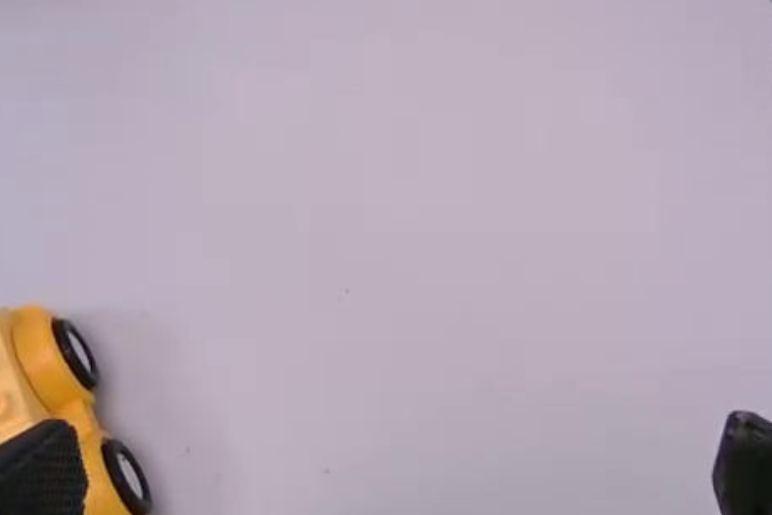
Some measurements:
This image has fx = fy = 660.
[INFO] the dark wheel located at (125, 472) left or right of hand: left
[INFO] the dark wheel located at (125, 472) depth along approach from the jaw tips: 3 in
